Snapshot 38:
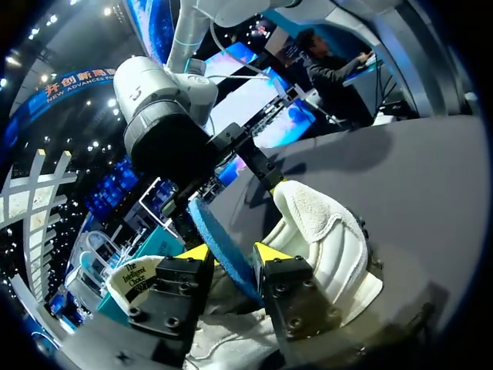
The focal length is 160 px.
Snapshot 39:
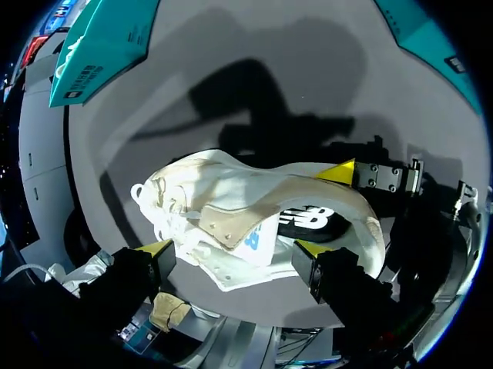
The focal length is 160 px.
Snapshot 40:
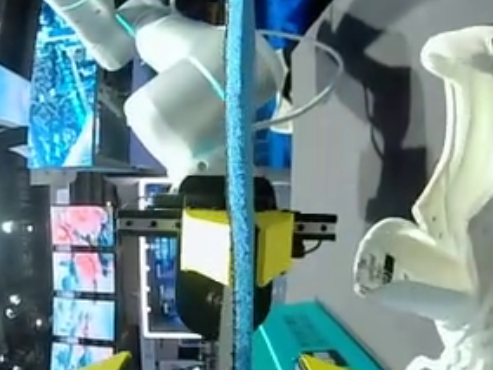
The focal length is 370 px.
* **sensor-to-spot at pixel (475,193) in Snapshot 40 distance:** 22 centimeters
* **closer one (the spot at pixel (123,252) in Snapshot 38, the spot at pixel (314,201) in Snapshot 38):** the spot at pixel (314,201) in Snapshot 38
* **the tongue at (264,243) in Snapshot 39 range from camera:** 11 centimeters
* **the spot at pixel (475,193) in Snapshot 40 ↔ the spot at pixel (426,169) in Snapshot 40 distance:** 17 centimeters
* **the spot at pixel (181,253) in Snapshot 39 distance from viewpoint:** 14 centimeters
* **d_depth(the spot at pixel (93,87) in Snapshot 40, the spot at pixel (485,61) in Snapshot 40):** 203 centimeters
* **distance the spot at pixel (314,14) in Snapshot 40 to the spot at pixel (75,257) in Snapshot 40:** 573 centimeters
